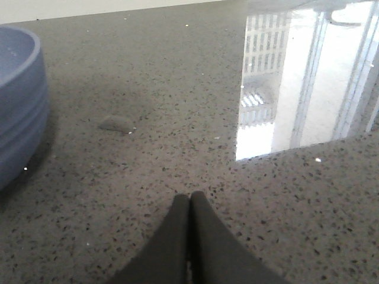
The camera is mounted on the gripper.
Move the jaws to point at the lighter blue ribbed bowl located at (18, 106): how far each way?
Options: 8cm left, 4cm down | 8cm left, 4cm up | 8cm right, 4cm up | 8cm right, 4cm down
8cm left, 4cm up
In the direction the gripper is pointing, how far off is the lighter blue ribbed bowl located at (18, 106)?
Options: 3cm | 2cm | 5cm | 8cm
3cm
